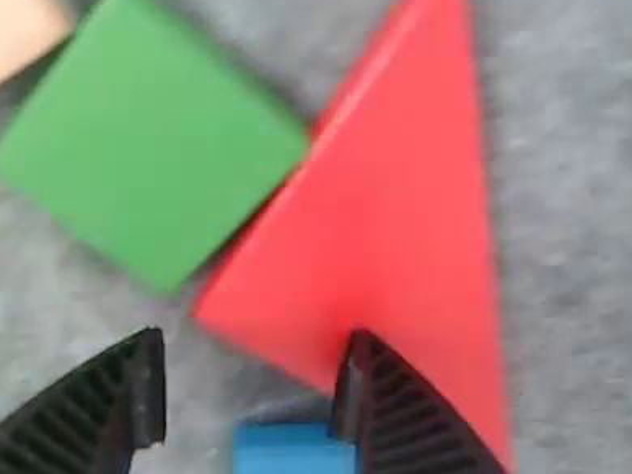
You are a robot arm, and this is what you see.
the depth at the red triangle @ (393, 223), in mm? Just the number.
116
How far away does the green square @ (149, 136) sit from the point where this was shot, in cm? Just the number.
10.6
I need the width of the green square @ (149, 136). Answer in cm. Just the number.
3.6
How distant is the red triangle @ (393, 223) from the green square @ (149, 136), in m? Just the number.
0.041
